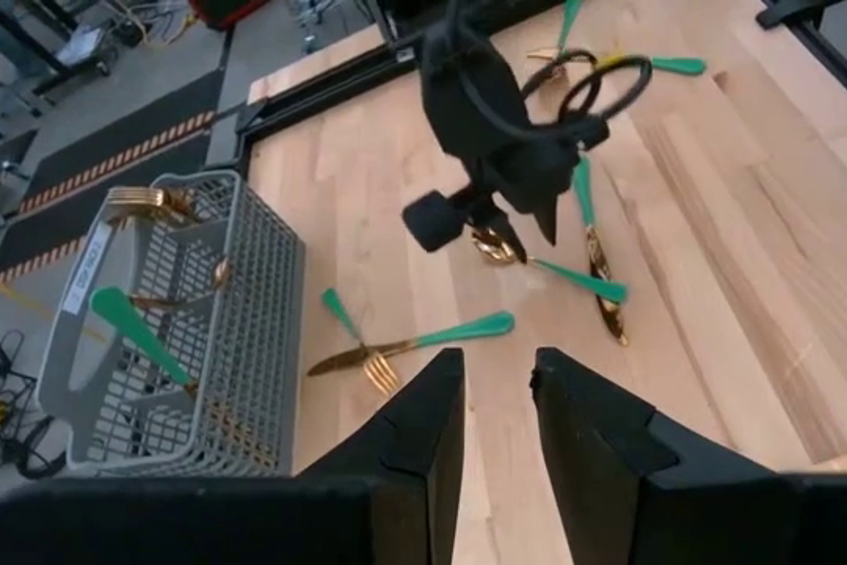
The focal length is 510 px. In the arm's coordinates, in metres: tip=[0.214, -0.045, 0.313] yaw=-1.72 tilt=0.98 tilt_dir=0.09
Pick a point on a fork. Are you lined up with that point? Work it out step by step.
Fork: pixel (383, 377)
Going straight down, the gripper lands at: (623, 552)
Error right in the picture ≈ -0.203 m
Error up in the picture ≈ 0.165 m
Picture right, in the arm's axes = (cos(yaw), sin(yaw)) = (cos(-1.72), sin(-1.72)) = (-0.149, -0.989)
Picture up, in the arm's axes = (-sin(yaw), cos(yaw)) = (0.989, -0.149)
Move = error right × picture right + error up × picture up = -0.203 × (-0.149, -0.989) + 0.165 × (0.989, -0.149) = (0.193, 0.176) m
Goal = tip + move = (0.214, -0.045) + (0.193, 0.176) = (0.407, 0.131) m
Length of the move = √(0.193² + 0.176²) = 0.261 m
Lined up (within 0.02 m)? 0.261 ≥ 0.02, so no
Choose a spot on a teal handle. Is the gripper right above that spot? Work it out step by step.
Teal handle: pixel (112, 306)
Going straight down, the gripper lands at: (623, 552)
Error right in the picture ≈ -0.306 m
Error up in the picture ≈ 0.143 m
Picture right, in the arm's axes = (cos(yaw), sin(yaw)) = (cos(-1.72), sin(-1.72)) = (-0.149, -0.989)
Picture up, in the arm's axes = (-sin(yaw), cos(yaw)) = (0.989, -0.149)
Move = error right × picture right + error up × picture up = -0.306 × (-0.149, -0.989) + 0.143 × (0.989, -0.149) = (0.187, 0.281) m
Goal = tip + move = (0.214, -0.045) + (0.187, 0.281) = (0.401, 0.236) m
Length of the move = √(0.187² + 0.281²) = 0.338 m
Lined up (within 0.02 m)? 0.338 ≥ 0.02, so no
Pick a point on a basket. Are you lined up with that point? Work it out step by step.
Basket: pixel (209, 429)
Going straight down, the gripper lands at: (623, 552)
Error right in the picture ≈ -0.308 m
Error up in the picture ≈ 0.093 m
Picture right, in the arm's axes = (cos(yaw), sin(yaw)) = (cos(-1.72), sin(-1.72)) = (-0.149, -0.989)
Picture up, in the arm's axes = (-sin(yaw), cos(yaw)) = (0.989, -0.149)
Move = error right × picture right + error up × picture up = -0.308 × (-0.149, -0.989) + 0.093 × (0.989, -0.149) = (0.138, 0.291) m
Goal = tip + move = (0.214, -0.045) + (0.138, 0.291) = (0.352, 0.246) m
Length of the move = √(0.138² + 0.291²) = 0.322 m
Lined up (within 0.02 m)? 0.322 ≥ 0.02, so no
